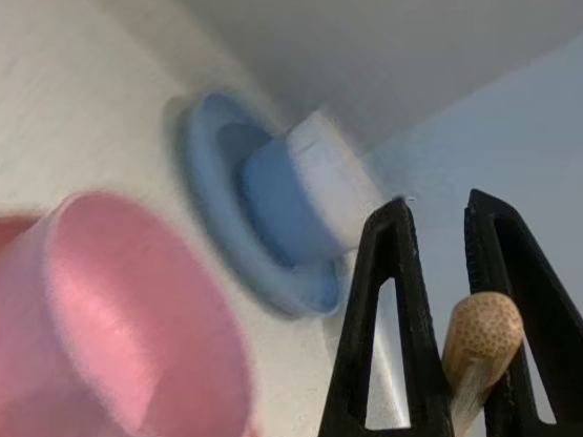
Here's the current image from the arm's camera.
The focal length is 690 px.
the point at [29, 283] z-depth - 0.219 meters.
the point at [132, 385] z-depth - 0.280 meters.
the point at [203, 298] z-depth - 0.297 meters.
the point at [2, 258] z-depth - 0.238 meters.
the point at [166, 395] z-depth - 0.283 meters.
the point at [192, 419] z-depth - 0.270 meters.
